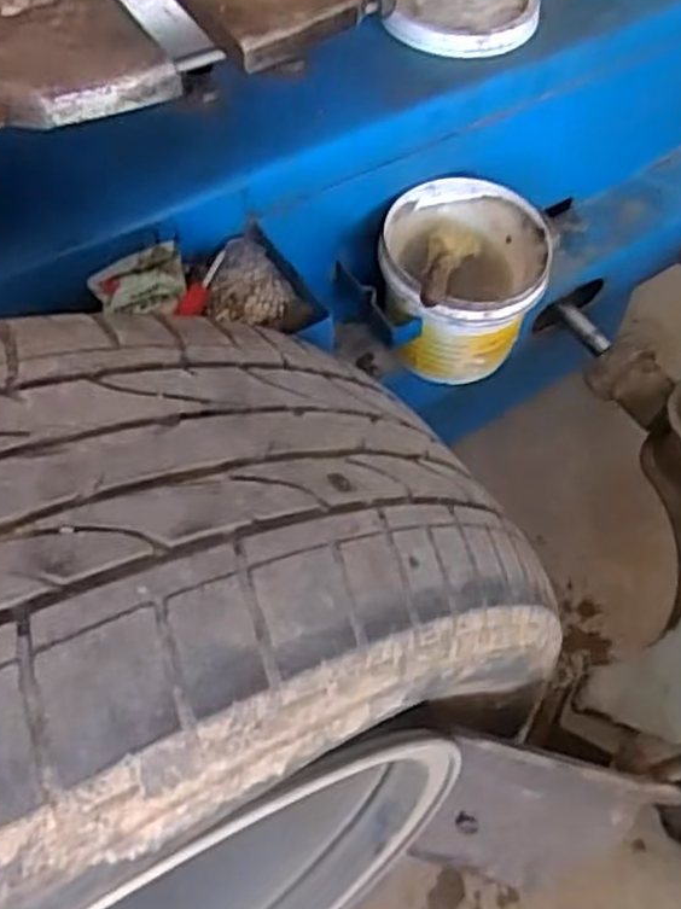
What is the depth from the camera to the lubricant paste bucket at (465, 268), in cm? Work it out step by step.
Opposite edges: (465, 177), (465, 384)
True size parallel to the image plane ≈ 16.1 cm
Size in pixels = 384 − 177 = 207 px
Focal length ≈ 860 px
Depth = focal length × true size / size in pixels = 860 × 16.1 / 207 = 66.9 cm
